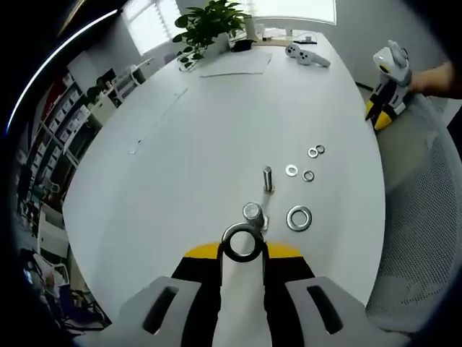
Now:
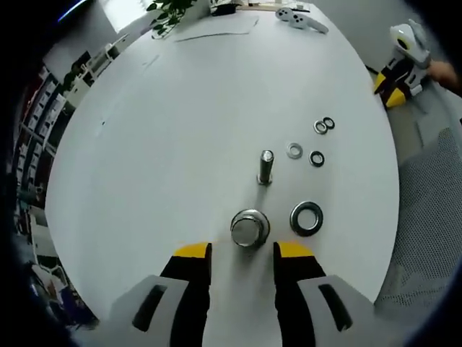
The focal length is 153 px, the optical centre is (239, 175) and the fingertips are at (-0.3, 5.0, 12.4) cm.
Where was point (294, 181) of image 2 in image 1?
[290, 191]
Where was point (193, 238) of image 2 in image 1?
[204, 239]
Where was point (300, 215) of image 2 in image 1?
[294, 215]
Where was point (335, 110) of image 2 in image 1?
[327, 137]
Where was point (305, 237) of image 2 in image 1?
[297, 232]
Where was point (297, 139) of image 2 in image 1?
[294, 161]
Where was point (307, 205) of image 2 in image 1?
[299, 209]
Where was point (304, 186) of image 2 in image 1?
[298, 195]
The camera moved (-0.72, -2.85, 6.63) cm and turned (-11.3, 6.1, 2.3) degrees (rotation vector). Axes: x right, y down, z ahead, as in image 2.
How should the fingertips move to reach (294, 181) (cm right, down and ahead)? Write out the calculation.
Same point in image 1: (290, 191)
Lens distortion: small
Without the rotation = (290, 191) rotated by (11.3, -6.1, -2.3) degrees = (272, 159)
Shift in x = 272 - 294 = -22 px
Pixels from centre = 272 - 239 = 33 px
Depth = (focal length * move right - pixels from centre * move ahead) / shift = (153 * (-0.72) - 33 * 6.63) / (-22) = (-110.16 - 218.79) / (-22) = -328.95 / (-22) = 15.0 cm
Right of the camera: about 5.7 cm
Down from the camera: about 0.5 cm
Offset = (right, down, depth) - fingertips = (5.7, 0.5, 15.0) - (-0.3, 5.0, 12.4) = (6.0, -4.5, 2.6) cm
Between the fingers? no
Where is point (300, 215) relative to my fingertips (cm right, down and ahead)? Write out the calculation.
Same point in image 1: (294, 215)
Lens distortion: small
Without the rotation = (294, 215) rotated by (11.3, -6.1, -2.3) degrees = (276, 181)
Shift in y = 181 - 215 = -34 px
Pixels from centre = 181 - 175 = 6 px
Depth = (focal length * move down - pixels from centre * move ahead) / shift = (153 * (-2.85) - 6 * 6.63) / (-34) = (-436.05 - 39.78) / (-34) = -475.83 / (-34) = 14.0 cm
Right of the camera: about 6.1 cm
Down from the camera: about 3.9 cm
Offset = (right, down, depth) - fingertips = (6.1, 3.9, 14.0) - (-0.3, 5.0, 12.4) = (6.4, -1.1, 1.6) cm
Between the fingers? no
